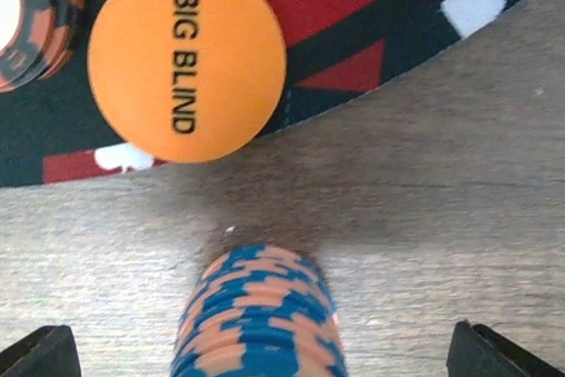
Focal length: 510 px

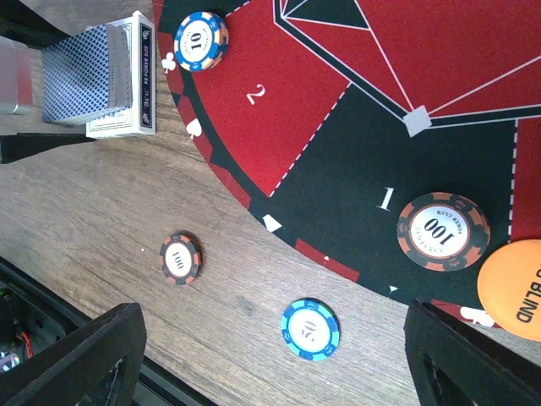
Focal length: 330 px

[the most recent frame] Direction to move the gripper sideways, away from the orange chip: left.
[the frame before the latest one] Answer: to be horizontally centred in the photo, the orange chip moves right.
